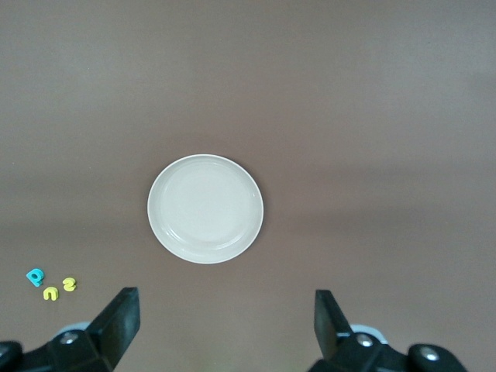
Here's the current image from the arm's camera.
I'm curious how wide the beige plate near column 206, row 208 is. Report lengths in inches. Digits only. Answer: 7.9
